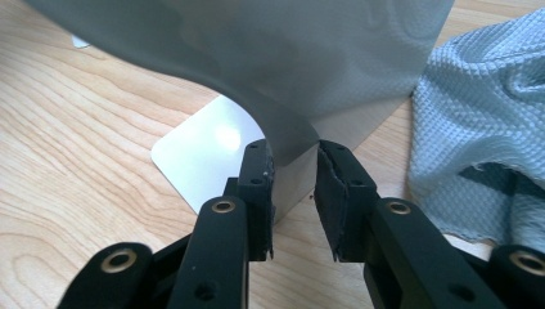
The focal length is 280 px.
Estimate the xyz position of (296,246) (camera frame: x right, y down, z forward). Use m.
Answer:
(0.011, 0.043, 0.129)

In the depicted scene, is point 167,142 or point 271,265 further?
point 167,142

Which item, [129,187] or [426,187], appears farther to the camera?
[129,187]

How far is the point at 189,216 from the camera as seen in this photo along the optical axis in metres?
0.14

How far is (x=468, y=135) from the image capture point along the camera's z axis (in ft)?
0.48

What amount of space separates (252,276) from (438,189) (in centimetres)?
9.7

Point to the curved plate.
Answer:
(270, 58)

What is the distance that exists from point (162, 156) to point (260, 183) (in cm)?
10.6

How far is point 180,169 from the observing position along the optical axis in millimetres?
159

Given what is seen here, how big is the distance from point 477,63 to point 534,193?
6.9 centimetres

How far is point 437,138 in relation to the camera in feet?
0.47

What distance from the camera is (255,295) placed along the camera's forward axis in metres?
0.12

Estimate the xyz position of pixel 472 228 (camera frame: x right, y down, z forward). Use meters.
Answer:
(0.089, 0.033, 0.123)

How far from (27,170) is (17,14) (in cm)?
20.4

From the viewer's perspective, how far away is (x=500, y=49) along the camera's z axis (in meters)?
0.14

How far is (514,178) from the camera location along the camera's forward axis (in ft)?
0.41

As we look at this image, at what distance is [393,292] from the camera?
0.06m

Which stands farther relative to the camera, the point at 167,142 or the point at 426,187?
the point at 167,142
